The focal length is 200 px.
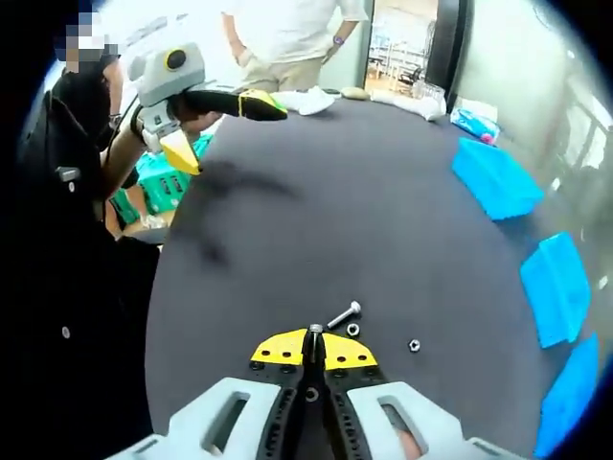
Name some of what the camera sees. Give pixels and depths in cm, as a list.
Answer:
- dark table (316, 220): 17.5 cm
- nut (415, 344): 11.3 cm
- screw (314, 330): 11.7 cm

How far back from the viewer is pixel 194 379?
3.61 inches

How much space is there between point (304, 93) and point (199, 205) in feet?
0.934

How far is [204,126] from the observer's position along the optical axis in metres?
0.195

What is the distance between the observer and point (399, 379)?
0.326 ft

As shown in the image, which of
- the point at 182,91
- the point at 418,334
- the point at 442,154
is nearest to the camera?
the point at 418,334

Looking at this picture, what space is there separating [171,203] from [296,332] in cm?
141.9

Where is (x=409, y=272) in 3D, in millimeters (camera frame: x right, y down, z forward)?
(74, 29, 147)

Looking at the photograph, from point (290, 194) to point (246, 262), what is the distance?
0.082 m

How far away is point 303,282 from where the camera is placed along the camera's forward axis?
14.1 centimetres

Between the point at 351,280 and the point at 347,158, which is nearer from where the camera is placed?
the point at 351,280

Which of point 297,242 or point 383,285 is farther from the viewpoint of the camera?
point 297,242

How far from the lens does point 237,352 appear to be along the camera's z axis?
0.109 meters

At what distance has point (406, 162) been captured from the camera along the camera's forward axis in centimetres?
24.3

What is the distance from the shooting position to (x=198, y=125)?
7.41 inches

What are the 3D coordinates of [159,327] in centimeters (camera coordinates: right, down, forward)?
(-12.1, 7.0, 10.9)

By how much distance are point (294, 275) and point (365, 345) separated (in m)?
0.070

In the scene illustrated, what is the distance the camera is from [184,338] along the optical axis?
10.8 centimetres
